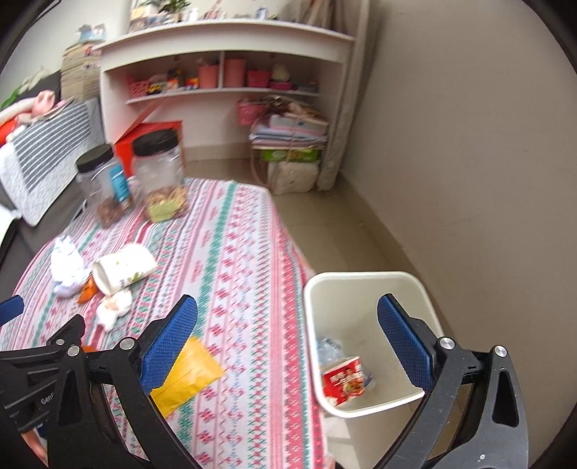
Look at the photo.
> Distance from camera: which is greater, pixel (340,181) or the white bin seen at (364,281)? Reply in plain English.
Comparing pixel (340,181) with the white bin seen at (364,281), the object at greater depth is pixel (340,181).
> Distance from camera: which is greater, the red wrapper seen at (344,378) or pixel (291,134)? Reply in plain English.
Comparing the red wrapper seen at (344,378) with pixel (291,134), the object at greater depth is pixel (291,134).
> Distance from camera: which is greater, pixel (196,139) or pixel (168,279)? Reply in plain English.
Comparing pixel (196,139) with pixel (168,279), the object at greater depth is pixel (196,139).
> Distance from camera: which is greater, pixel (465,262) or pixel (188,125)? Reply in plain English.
Comparing pixel (465,262) with pixel (188,125), the object at greater depth is pixel (188,125).
